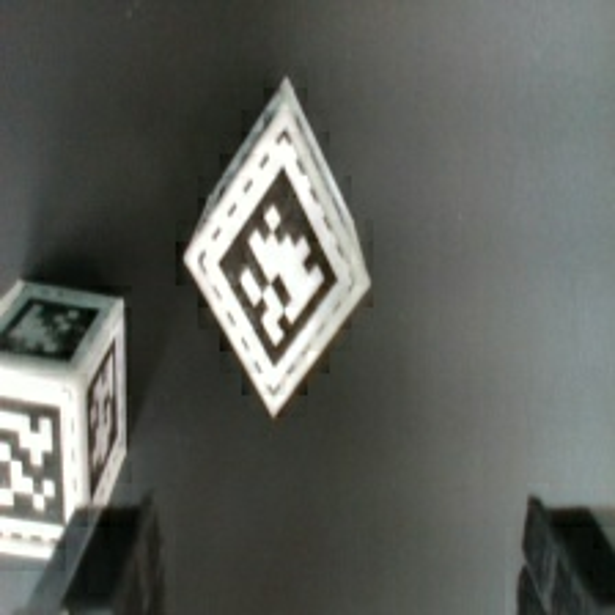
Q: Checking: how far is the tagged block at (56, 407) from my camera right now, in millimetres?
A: Close to 104 millimetres.
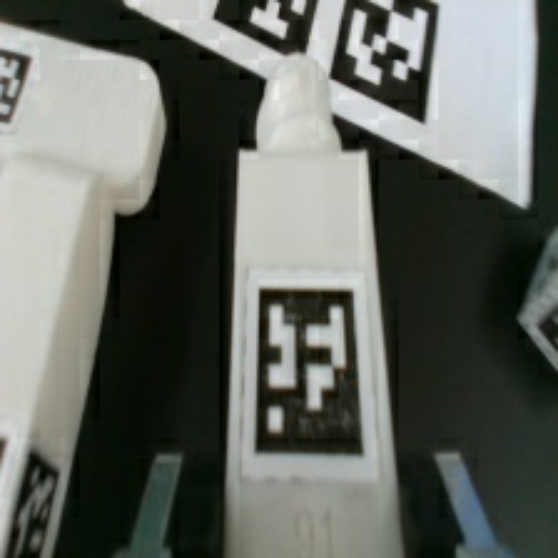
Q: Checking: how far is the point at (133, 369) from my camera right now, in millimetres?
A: Close to 153 millimetres.
